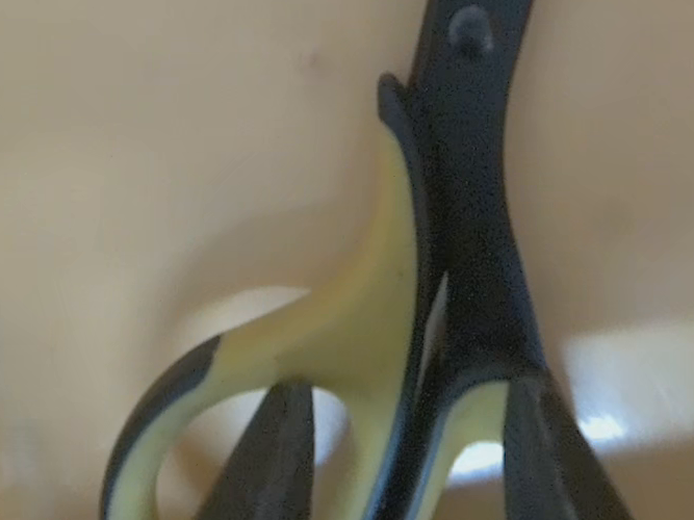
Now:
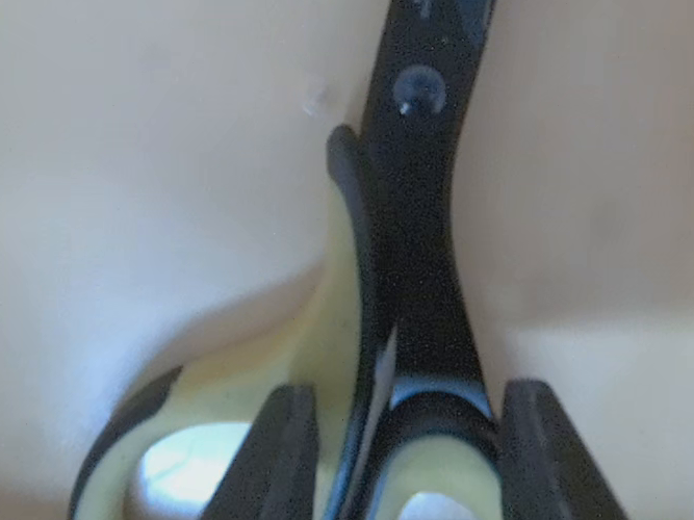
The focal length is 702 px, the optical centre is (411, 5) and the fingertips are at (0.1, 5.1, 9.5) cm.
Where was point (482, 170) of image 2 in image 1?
[536, 112]
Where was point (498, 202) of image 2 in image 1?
[553, 143]
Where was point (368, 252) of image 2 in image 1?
[424, 199]
